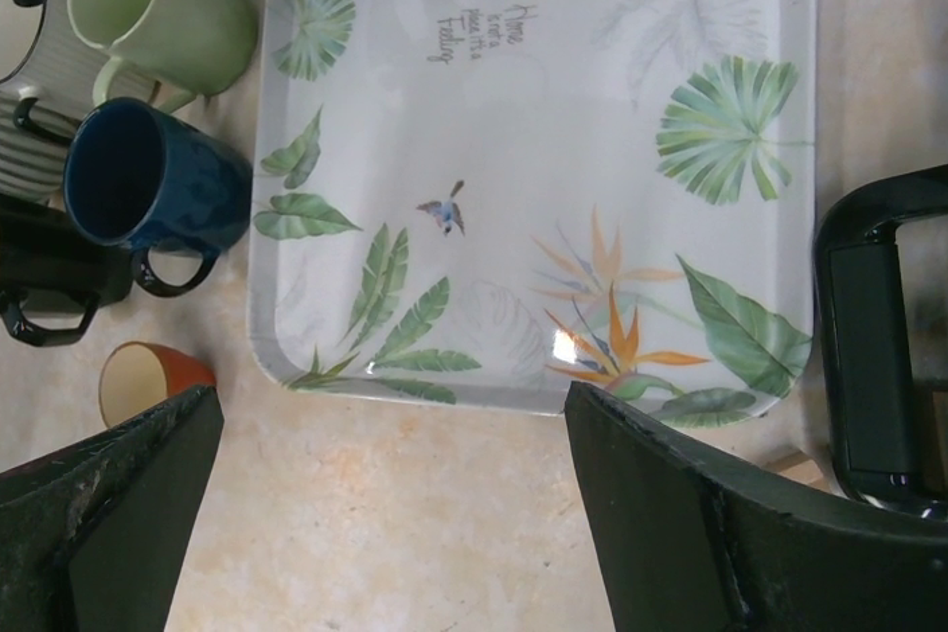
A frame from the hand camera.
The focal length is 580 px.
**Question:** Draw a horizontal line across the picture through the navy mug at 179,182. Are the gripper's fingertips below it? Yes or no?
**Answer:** yes

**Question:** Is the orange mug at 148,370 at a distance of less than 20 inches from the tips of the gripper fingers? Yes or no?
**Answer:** yes

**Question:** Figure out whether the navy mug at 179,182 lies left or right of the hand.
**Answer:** left

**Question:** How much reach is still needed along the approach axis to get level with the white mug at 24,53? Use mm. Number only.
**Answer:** 302

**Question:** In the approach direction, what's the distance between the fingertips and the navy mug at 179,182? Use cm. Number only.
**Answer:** 19.9

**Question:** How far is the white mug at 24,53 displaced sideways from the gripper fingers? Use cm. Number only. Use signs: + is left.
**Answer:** 25.2

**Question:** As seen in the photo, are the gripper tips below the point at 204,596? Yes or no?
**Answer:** no

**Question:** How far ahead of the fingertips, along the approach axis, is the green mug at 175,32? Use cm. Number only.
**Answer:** 28.3

